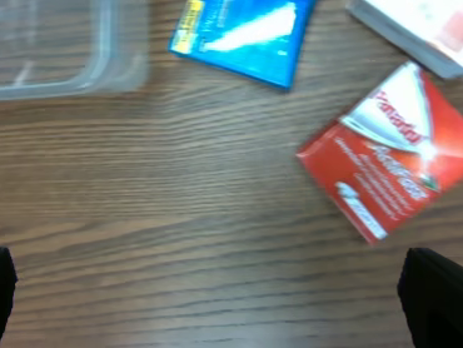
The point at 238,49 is 3.2 cm above the tabletop.
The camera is 28.4 cm above the tabletop.
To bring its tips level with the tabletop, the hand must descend 19.0 cm.
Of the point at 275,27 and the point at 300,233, the point at 300,233 is lower.
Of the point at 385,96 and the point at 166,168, the point at 385,96 is higher.
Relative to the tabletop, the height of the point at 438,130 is 3.0 cm.
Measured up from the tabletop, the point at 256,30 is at 3.3 cm.
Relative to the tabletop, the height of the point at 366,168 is 2.9 cm.
